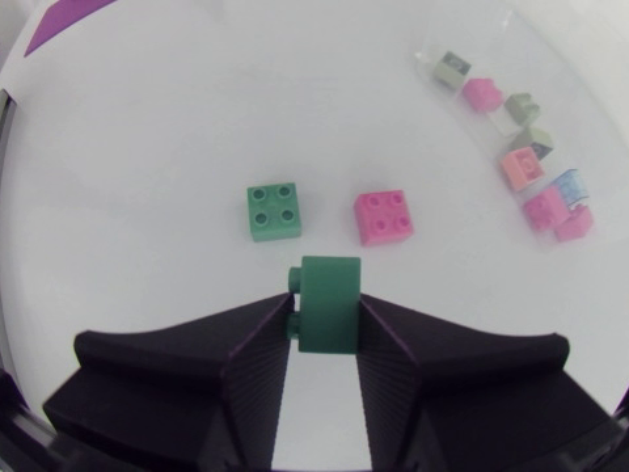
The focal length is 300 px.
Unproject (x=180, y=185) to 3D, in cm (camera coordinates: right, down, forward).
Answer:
(-10.0, -3.6, 20.3)

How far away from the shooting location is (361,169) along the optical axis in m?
0.218

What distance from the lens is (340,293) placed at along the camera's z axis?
3.87 inches

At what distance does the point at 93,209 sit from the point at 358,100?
0.796 ft

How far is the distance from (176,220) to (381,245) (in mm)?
145

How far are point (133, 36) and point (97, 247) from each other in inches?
10.68

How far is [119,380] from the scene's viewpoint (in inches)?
1.57

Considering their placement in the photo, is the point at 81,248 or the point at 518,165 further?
the point at 518,165

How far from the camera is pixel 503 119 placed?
0.226 meters

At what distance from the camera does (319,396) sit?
0.169 m

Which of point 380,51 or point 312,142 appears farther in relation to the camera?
point 380,51

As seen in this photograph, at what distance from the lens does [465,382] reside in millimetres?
39

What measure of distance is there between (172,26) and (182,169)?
8.58 inches

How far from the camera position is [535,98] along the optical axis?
0.185 meters

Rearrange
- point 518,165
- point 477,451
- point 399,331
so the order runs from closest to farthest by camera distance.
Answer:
point 477,451 → point 399,331 → point 518,165

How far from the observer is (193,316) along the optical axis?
17.7 cm

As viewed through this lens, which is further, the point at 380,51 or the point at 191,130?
the point at 380,51

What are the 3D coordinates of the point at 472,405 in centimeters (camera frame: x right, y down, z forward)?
(2.4, 2.7, 3.7)

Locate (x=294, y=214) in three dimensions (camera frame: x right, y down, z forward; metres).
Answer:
(-0.012, -0.013, 0.182)

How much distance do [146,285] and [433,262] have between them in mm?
202

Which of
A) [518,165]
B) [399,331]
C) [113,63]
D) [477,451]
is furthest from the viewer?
[113,63]

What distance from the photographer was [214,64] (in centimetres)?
24.3

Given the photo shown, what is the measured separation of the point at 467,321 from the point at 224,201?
19.4 cm
